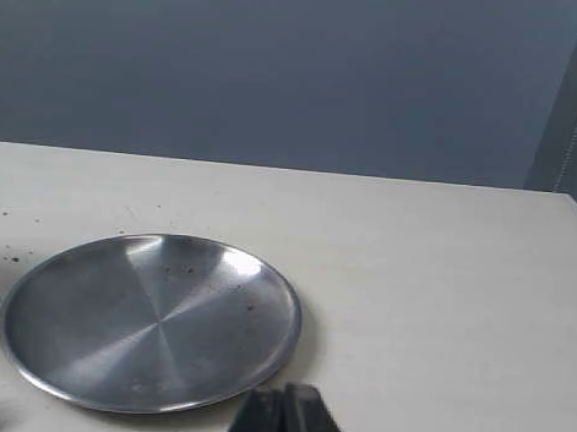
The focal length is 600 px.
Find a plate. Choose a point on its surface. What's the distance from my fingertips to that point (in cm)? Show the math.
Where the fingertips would meet: at (283, 428), depth ≈ 12.0 cm
Plate: at (142, 323), depth ≈ 42.6 cm
Ahead = object depth − fingertip depth = 42.6 − 12.0 = 30.6 cm
Right of the fingertips ≈ -10.0 cm
Down from the fingertips ≈ 0.7 cm
Straight-line distance = √(ahead² + right² + down²) = √(30.6² + (-10.0)² + 0.7²) = 32.2 cm
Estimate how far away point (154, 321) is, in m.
0.428
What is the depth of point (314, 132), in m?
0.969
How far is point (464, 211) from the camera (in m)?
0.640
